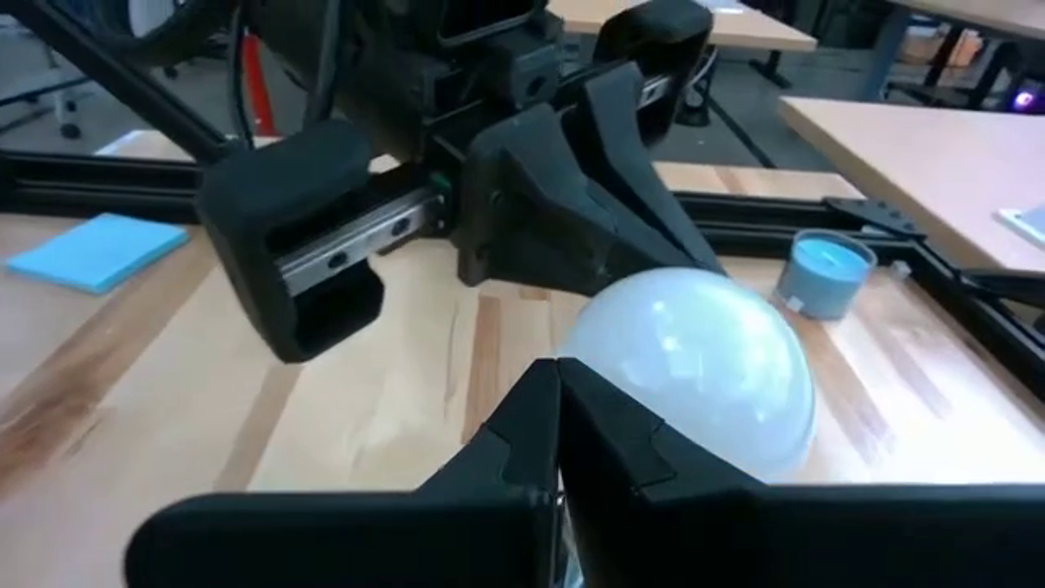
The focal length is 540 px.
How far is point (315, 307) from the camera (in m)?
0.150
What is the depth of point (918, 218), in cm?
49.7
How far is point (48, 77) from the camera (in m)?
2.789
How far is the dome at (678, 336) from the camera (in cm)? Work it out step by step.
Actual size: about 5.6 cm
Edge pixels: (605, 289), (813, 424)
Size in pixels = sqrt((813 - 605)^2 + (424 - 289)^2) = 248 px
Depth = focal length * actual size / size in pixels = 540 * 5.6 / 248 = 12.2 cm
